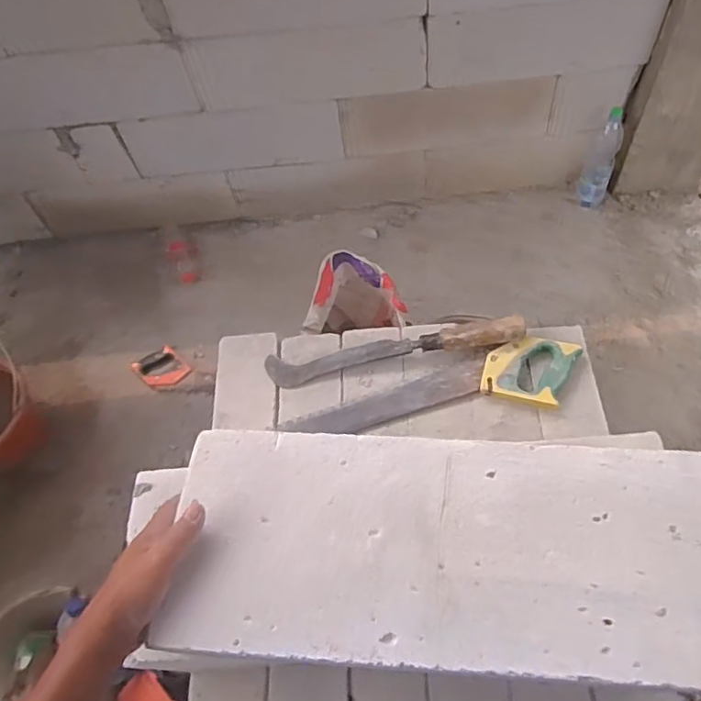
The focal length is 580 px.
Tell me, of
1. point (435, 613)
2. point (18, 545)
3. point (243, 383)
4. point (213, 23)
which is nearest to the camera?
point (435, 613)

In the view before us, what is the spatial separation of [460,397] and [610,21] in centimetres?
114.5

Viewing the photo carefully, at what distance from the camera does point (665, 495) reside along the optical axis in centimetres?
50.6

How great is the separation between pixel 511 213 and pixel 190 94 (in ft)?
3.367

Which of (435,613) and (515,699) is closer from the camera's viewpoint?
(435,613)

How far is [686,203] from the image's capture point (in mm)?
1819

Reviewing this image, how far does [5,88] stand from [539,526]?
63.73 inches

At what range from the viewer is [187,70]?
1.456m

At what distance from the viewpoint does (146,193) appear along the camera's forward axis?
71.86 inches

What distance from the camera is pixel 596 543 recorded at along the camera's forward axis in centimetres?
49.7

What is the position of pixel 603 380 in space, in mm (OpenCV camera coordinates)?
(699, 83, 1558)

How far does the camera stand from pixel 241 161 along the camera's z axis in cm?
176.0

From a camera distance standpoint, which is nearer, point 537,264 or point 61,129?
point 61,129

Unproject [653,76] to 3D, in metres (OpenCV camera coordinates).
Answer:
(0.811, -0.729, 1.499)

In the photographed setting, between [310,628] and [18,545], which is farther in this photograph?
[18,545]

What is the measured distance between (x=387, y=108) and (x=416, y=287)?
51.4cm

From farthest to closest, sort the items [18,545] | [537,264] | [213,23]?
[537,264] > [18,545] > [213,23]

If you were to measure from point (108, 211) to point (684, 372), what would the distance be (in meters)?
1.768

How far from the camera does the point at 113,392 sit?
1.634 meters

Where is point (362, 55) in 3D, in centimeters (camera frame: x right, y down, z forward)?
(3.6, -75.2, 149.1)

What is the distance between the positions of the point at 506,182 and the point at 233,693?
163.3 cm

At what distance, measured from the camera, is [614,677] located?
1.457 ft

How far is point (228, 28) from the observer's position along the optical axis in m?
1.408
